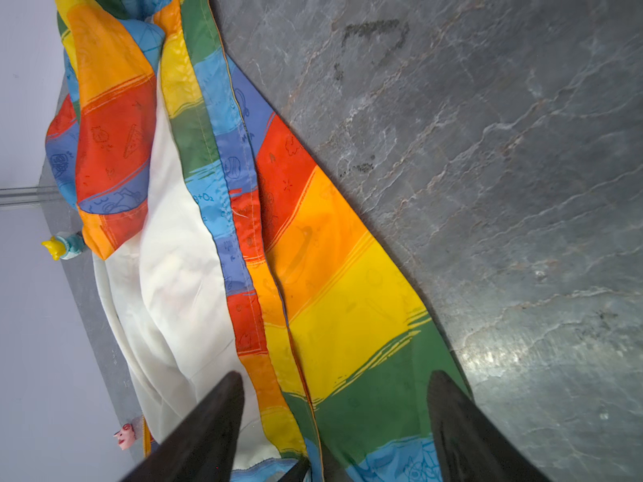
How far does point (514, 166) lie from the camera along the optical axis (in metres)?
0.123

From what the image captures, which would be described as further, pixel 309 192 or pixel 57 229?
pixel 57 229

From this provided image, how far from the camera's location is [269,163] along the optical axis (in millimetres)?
215

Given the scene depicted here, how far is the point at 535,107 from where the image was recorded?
11.4 cm

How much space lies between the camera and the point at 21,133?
0.541m

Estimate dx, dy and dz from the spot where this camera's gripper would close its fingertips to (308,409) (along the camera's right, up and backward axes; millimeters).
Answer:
(-14, -84, -134)

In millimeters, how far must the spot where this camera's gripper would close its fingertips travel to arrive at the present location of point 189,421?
44

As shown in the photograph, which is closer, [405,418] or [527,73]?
[527,73]

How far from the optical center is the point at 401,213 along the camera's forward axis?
162 millimetres

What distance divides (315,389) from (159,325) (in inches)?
7.78

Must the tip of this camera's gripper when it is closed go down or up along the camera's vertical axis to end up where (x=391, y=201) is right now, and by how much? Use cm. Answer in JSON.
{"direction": "up", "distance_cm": 7.1}

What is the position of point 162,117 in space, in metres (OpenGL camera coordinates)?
(-0.141, 0.104, -0.246)

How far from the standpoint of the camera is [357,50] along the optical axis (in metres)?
0.156

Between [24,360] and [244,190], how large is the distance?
2.559ft

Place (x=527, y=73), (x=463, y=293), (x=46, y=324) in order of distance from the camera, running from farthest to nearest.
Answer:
(x=46, y=324) → (x=463, y=293) → (x=527, y=73)

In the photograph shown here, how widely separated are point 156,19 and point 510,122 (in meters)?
0.296

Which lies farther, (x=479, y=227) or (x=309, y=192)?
(x=309, y=192)

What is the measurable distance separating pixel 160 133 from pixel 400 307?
0.818 ft

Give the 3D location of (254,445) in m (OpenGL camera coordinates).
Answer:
(-0.064, -0.184, -0.270)

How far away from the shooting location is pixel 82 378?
696 mm

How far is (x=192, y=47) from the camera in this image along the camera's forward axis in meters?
0.224

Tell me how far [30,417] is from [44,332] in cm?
16.4

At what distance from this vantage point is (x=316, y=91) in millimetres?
178

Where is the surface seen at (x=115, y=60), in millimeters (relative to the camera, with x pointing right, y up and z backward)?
(-167, 139, -225)

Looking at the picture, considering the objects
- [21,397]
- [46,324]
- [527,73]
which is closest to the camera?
[527,73]

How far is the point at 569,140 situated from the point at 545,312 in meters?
0.076

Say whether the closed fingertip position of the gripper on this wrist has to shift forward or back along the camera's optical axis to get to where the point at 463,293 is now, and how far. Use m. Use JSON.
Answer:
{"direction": "forward", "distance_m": 0.055}
